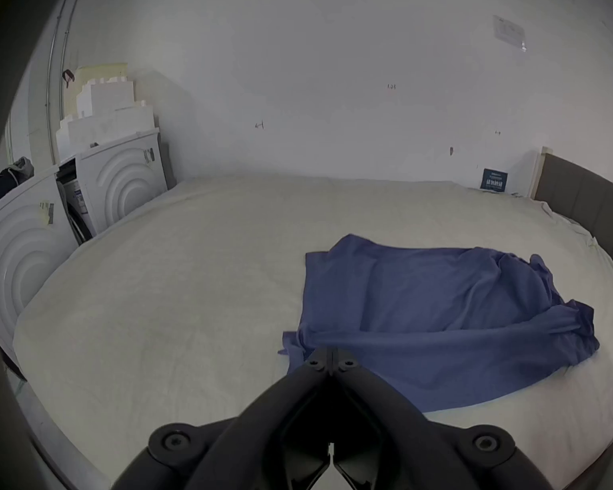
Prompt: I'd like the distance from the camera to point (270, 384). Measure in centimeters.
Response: 25.5

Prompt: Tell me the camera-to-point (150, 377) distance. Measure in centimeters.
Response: 24.8

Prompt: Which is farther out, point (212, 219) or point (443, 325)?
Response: point (212, 219)

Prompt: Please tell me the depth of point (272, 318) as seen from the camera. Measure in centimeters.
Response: 34.9

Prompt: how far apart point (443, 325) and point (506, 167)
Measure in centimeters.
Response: 121.1

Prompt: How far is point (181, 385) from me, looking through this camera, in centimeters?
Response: 24.6

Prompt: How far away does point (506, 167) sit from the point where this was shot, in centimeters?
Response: 88.4

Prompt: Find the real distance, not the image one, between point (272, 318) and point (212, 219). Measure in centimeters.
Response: 44.3

